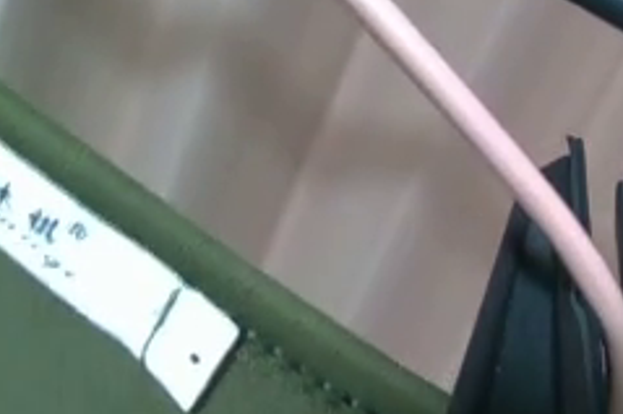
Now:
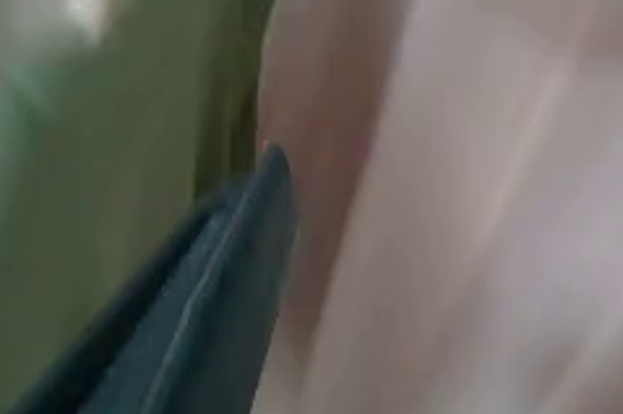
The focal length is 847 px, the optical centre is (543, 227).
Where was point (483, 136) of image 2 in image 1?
[409, 324]
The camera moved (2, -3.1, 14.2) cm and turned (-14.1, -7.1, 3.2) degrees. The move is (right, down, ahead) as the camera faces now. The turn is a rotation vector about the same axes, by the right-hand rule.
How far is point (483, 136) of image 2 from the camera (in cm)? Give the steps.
Match in image 1: (409, 324)
Lens distortion: small
Corrected for the turn = (409, 324) rotated by (14.1, 7.1, -3.2) degrees = (515, 119)
Shift in x = 515 - 483 = 32 px
Pixels from centre = 515 - 543 = -28 px
Depth = (focal length * move right - pixels from centre * move ahead) / shift = (847 * 2 - (-28) * 14.2) / 32 = (1694 - (-397.6)) / 32 = 2091.6 / 32 = 65.4 cm
